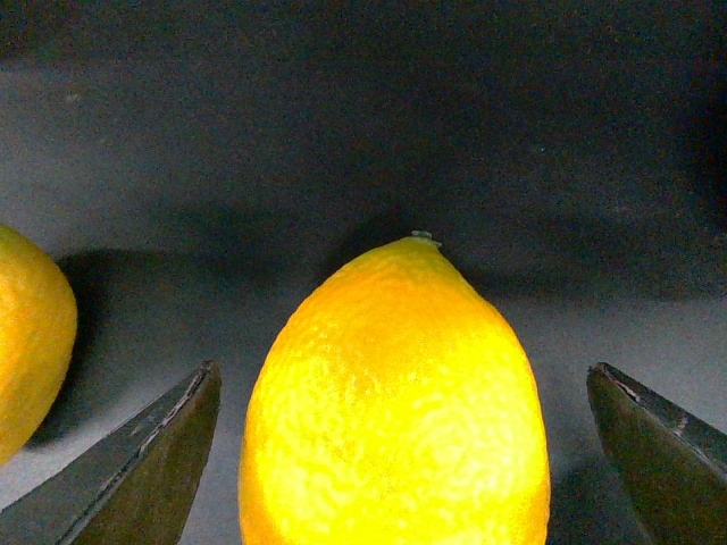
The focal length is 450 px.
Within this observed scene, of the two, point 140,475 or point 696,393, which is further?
point 696,393

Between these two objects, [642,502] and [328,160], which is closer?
[642,502]

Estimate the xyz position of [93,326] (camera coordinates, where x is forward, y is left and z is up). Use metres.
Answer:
(0.146, 0.088, -0.016)

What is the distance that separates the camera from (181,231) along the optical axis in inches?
5.85

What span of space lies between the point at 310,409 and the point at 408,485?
2.0 cm

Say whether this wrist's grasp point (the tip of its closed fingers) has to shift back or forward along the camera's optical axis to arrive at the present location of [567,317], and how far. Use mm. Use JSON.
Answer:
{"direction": "forward", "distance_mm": 35}

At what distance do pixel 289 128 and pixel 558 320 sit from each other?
105mm

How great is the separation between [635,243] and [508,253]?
38mm

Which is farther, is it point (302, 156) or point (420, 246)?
point (302, 156)

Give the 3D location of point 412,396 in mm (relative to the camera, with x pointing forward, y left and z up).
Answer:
(76, -8, -20)

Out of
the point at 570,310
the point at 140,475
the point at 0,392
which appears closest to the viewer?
the point at 140,475

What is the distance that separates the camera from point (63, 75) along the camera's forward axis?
15.7 centimetres

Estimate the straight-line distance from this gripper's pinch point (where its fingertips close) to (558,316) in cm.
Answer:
6.3

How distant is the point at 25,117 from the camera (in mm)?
156

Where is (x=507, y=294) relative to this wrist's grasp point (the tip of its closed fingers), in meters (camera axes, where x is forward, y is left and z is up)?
(0.037, -0.036, 0.017)

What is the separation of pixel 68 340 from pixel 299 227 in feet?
0.241

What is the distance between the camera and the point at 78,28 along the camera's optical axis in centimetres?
15.8

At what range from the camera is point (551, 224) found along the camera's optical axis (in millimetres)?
139

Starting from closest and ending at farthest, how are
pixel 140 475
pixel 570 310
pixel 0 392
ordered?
pixel 140 475
pixel 0 392
pixel 570 310

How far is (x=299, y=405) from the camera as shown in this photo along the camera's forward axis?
0.263 feet

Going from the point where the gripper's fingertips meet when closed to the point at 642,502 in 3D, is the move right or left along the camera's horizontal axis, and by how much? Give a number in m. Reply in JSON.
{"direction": "right", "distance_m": 0.045}

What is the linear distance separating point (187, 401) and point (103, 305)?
84 millimetres

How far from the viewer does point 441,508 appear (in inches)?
2.82

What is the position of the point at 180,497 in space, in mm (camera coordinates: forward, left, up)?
(82, 34, -40)

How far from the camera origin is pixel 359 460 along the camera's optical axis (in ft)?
0.241

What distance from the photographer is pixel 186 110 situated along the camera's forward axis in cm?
15.3

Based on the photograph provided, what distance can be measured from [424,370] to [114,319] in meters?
0.115
